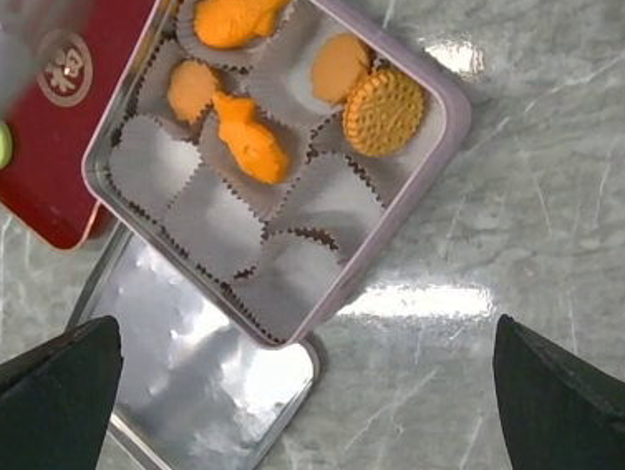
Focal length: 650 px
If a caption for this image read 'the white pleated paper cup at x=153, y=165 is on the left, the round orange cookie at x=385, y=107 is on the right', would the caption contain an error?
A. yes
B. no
B. no
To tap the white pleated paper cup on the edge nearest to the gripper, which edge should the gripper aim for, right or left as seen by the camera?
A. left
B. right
B. right
